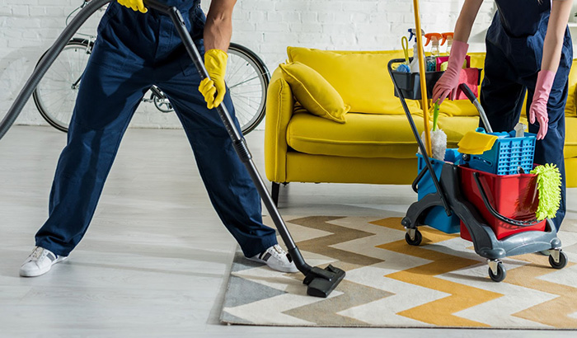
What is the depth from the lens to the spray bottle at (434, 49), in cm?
235.4
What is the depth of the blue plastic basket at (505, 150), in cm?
203.9
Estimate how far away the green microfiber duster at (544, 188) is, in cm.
203.3
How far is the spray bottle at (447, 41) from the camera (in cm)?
239.7
